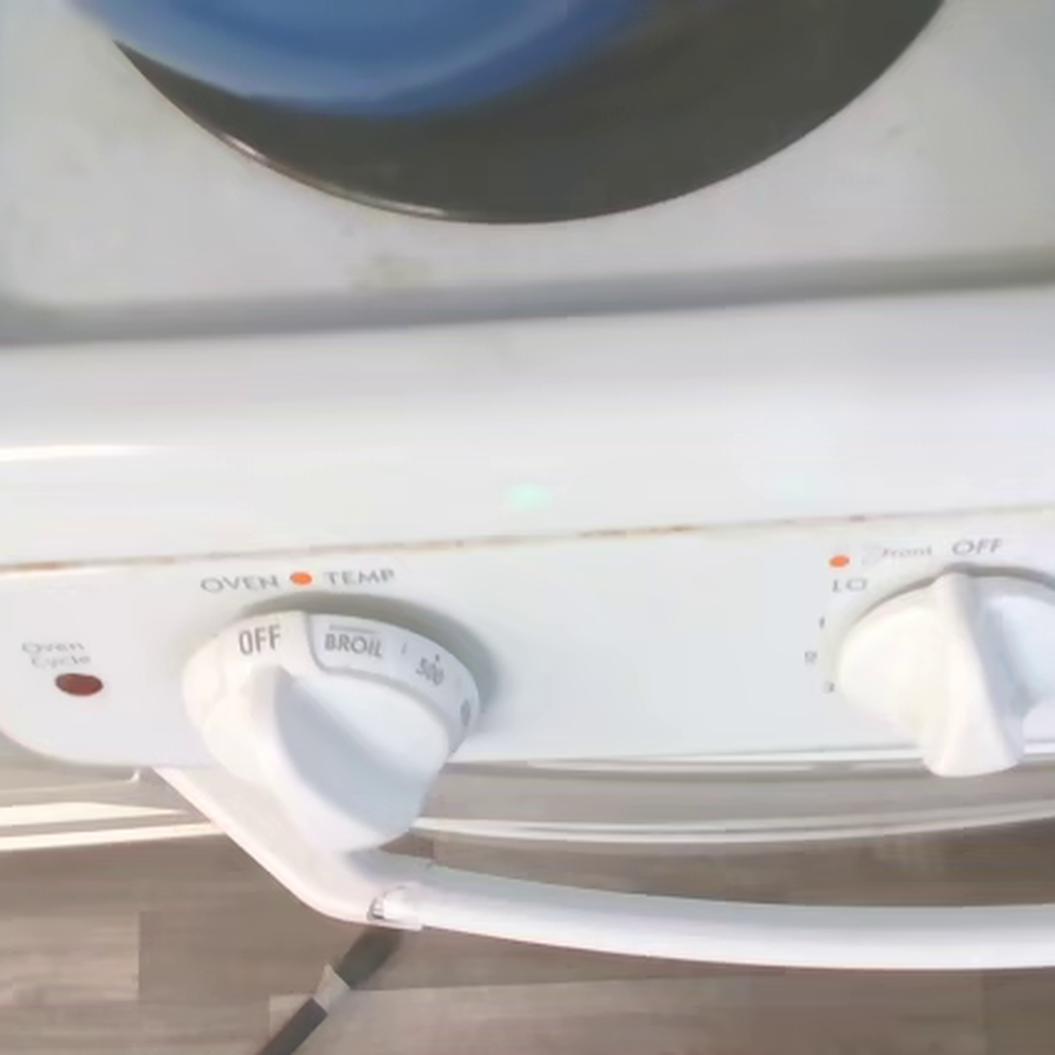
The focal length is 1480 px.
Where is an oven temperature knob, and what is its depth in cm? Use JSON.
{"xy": [325, 716], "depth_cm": 29.7}
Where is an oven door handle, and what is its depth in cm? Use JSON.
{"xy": [766, 917], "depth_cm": 39.1}
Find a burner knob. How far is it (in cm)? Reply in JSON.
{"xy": [967, 669], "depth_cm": 28.4}
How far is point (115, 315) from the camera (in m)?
0.274
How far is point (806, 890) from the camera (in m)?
1.159
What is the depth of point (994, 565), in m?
0.292
